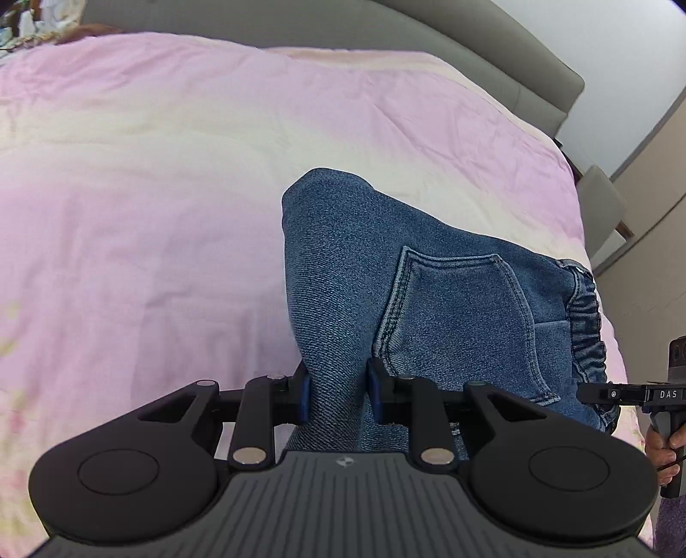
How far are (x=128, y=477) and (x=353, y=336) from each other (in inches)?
4.06

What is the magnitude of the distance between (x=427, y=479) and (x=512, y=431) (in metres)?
0.026

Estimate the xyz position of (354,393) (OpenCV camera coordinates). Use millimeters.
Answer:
(3, 45, 126)

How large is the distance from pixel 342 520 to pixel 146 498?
37 mm

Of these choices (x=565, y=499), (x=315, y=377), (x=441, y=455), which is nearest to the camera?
(x=565, y=499)

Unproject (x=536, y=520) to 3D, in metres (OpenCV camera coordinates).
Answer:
(0.033, 0.041, 0.037)

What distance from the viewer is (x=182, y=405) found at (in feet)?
0.261

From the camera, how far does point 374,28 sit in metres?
0.752

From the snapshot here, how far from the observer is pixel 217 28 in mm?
652

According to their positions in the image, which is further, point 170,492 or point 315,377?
point 315,377

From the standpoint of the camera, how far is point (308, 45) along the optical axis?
2.472ft

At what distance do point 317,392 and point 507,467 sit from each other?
83 mm

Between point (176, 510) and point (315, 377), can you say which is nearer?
point (176, 510)

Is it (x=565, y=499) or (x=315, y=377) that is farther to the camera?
(x=315, y=377)

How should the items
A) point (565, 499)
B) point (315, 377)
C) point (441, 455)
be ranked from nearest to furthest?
point (565, 499) → point (441, 455) → point (315, 377)

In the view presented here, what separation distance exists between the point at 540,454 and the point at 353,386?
8.4 centimetres

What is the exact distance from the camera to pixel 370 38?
0.773 metres

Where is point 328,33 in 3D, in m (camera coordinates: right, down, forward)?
(-0.053, -0.762, 0.744)

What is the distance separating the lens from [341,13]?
2.321 feet

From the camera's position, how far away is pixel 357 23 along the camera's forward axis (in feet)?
2.415

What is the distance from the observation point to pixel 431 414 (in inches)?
3.07

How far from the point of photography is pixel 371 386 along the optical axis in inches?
4.72

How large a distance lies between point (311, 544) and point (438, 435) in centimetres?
4.0
